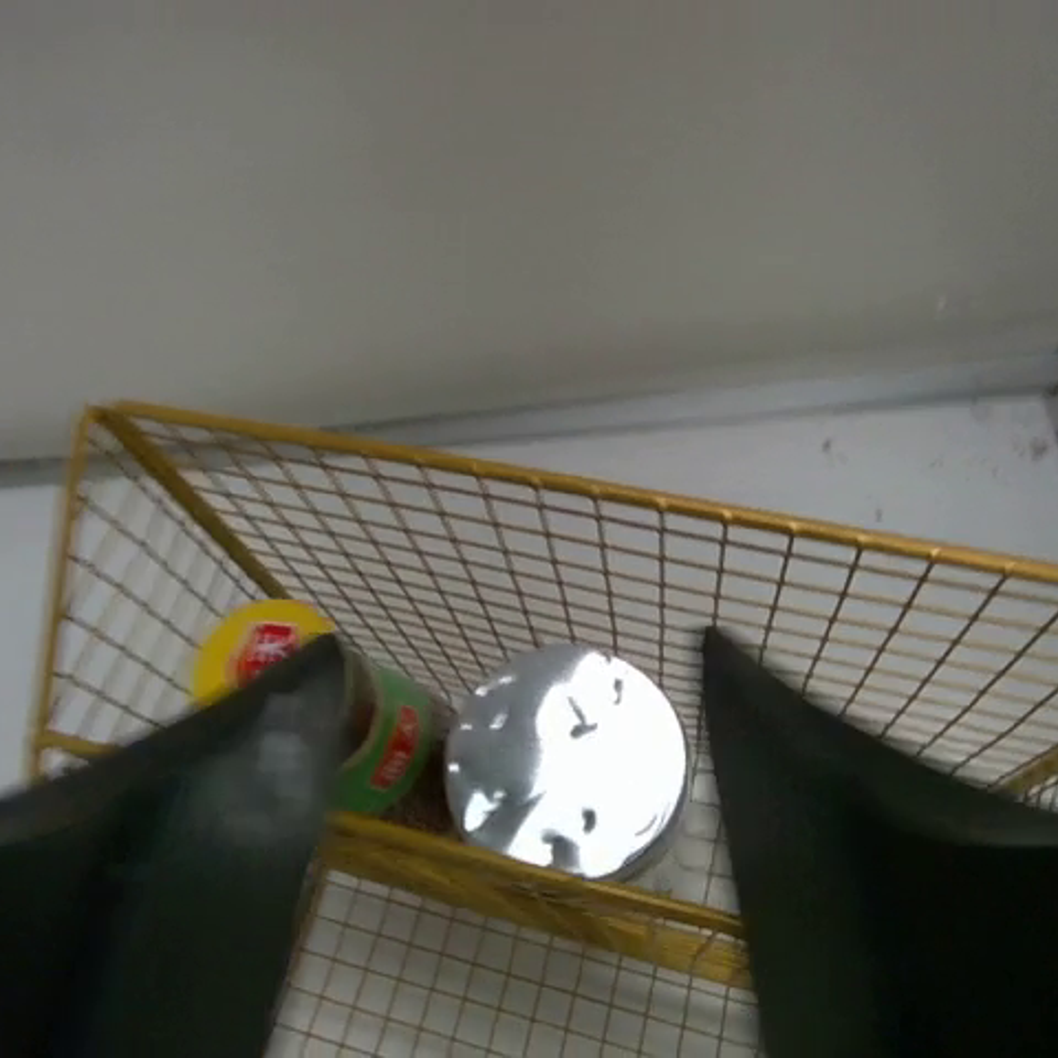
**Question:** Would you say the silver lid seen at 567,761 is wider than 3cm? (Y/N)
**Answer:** Y.

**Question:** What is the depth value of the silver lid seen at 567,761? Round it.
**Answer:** 20cm.

